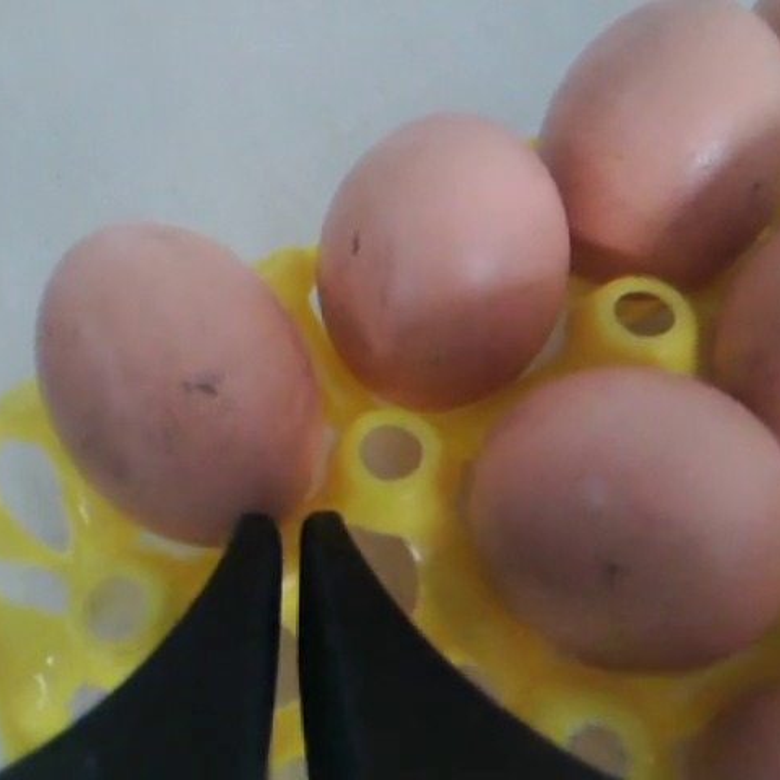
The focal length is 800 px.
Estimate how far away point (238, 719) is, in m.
0.068
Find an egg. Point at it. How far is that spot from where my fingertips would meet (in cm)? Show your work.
Where the fingertips would meet: at (289, 569), depth ≈ 12.0 cm
Egg: at (174, 382), depth ≈ 11.3 cm
Ahead = object depth − fingertip depth = 11.3 − 12.0 = -0.7 cm
Right of the fingertips ≈ -1.6 cm
Down from the fingertips ≈ -2.8 cm
Straight-line distance = √(ahead² + right² + down²) = √((-0.7)² + (-1.6)² + (-2.8)²) = 3.3 cm
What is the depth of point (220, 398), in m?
0.114
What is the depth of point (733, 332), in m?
0.118
